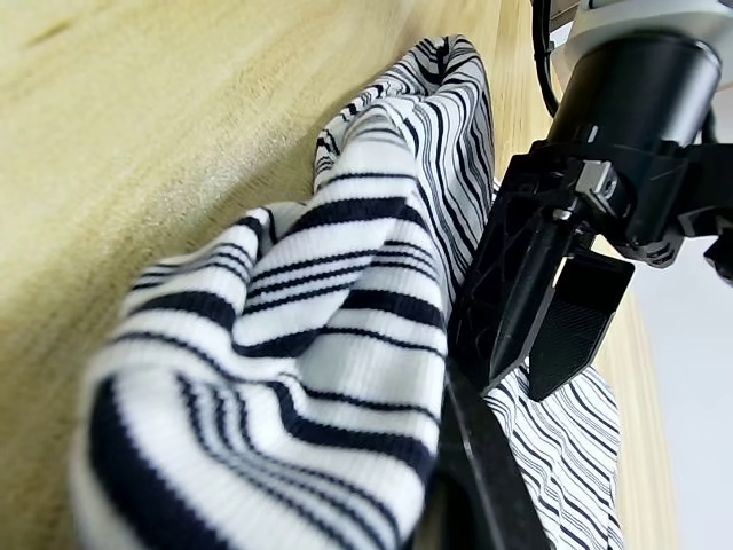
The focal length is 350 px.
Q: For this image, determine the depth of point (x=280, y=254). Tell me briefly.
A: Close to 64 mm.
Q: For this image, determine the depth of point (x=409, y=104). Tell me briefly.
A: Close to 125 mm.
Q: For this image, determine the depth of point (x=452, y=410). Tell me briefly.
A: Close to 61 mm.
